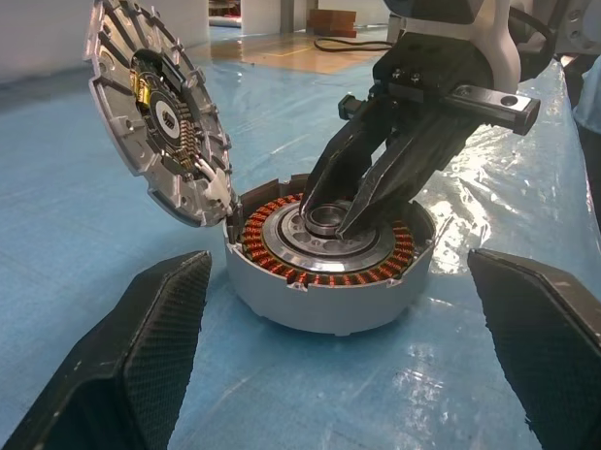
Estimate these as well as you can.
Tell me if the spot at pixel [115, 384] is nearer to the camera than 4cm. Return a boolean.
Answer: false
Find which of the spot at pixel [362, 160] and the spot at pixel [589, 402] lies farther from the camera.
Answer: spot at pixel [362, 160]
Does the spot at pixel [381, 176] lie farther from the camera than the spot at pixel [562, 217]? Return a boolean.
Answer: false
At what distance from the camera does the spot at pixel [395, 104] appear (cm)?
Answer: 18.3
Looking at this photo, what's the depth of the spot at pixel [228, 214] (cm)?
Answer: 17.3
